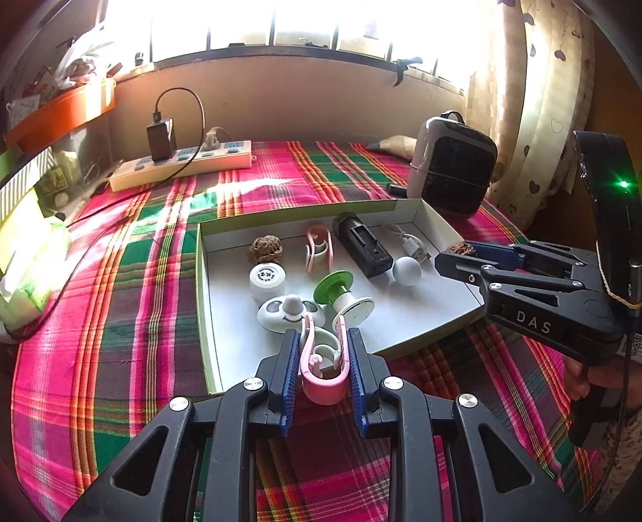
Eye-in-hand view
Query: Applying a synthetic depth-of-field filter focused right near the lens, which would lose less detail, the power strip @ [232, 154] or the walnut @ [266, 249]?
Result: the walnut
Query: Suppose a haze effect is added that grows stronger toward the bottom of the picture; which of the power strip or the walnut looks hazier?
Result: the walnut
